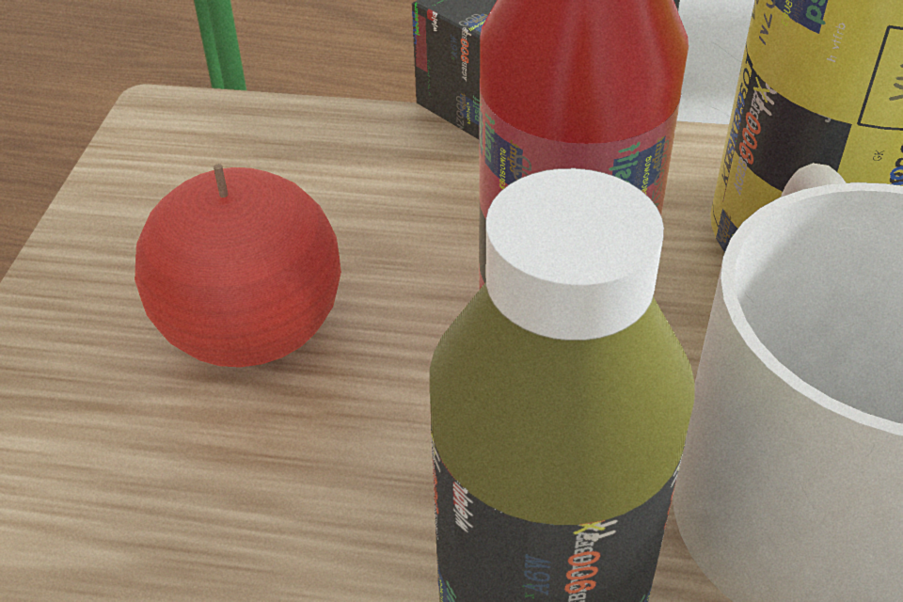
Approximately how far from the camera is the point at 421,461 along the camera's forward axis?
303mm

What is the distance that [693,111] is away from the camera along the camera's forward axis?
42.4 cm

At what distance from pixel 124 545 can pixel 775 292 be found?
0.19 m

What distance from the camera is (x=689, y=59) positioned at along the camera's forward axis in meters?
0.45

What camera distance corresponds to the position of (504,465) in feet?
0.62

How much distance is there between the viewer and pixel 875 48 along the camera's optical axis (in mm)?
275

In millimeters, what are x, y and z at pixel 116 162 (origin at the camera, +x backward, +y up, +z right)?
(-406, 54, -129)

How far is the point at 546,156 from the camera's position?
0.27 meters

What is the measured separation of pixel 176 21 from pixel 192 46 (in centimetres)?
10.0

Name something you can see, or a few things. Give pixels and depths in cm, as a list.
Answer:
- mug (781, 443): 22.5 cm

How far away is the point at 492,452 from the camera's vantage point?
0.19 metres

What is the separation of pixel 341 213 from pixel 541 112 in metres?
0.14

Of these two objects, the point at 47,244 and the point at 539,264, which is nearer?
the point at 539,264

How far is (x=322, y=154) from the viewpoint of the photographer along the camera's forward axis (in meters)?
0.41

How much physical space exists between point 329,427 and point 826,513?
0.475ft

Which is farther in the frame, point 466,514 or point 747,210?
point 747,210

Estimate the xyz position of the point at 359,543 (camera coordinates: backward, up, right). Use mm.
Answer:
(-284, -66, -25)

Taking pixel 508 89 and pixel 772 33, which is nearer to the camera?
pixel 508 89
